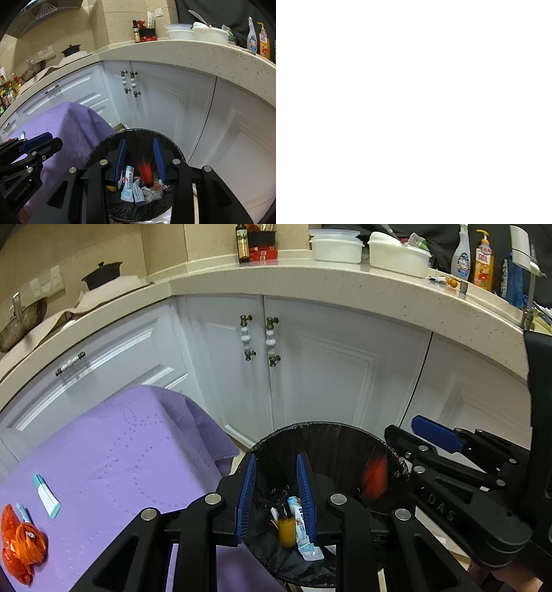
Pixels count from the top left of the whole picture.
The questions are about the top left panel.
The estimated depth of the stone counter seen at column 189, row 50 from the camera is 16 cm.
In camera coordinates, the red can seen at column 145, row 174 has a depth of 32 cm.
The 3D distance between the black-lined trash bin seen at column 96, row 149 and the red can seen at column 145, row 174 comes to 18 cm.
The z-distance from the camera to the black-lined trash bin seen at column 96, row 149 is 30 cm.
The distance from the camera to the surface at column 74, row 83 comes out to 63 cm.
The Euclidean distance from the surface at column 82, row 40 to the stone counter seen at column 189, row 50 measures 130 cm.
